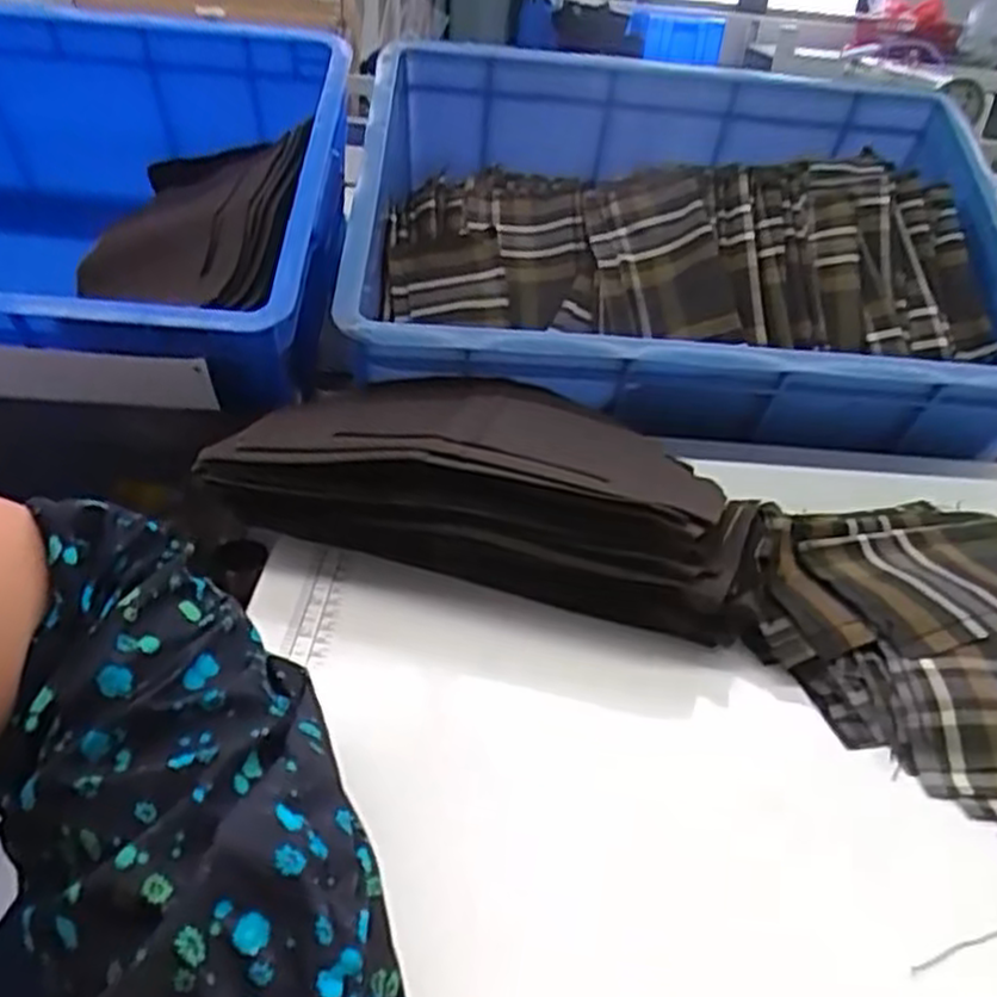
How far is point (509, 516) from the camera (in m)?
0.48
